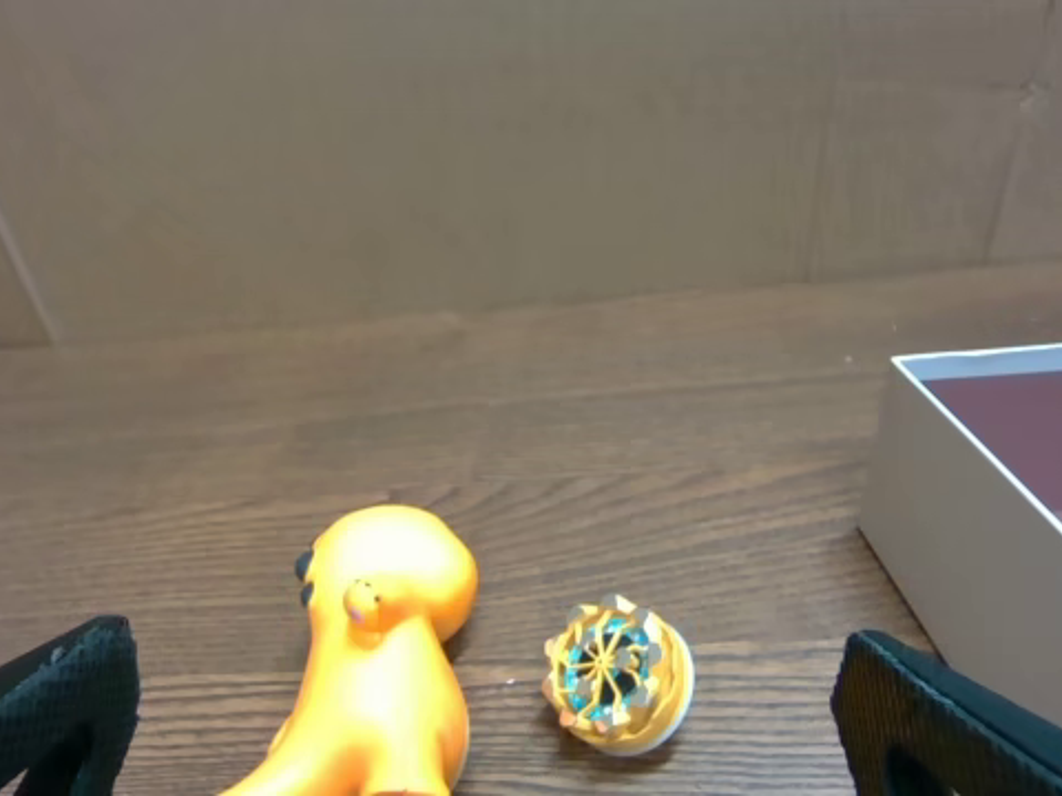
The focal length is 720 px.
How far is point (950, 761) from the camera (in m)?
0.073
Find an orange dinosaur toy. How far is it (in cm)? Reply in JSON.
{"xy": [372, 737], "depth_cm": 20.2}
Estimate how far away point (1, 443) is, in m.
0.497
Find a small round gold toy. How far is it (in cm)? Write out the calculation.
Position in the image: (618, 684)
Edges: (562, 634), (677, 723)
Apparent size = sqrt((677 - 562)**2 + (723 - 634)**2) = 145 px
Physical size ~ 4.9 cm
Depth = focal length * physical size / apparent size = 720 * 4.9 / 145 = 24.3 cm
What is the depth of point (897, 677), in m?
0.082
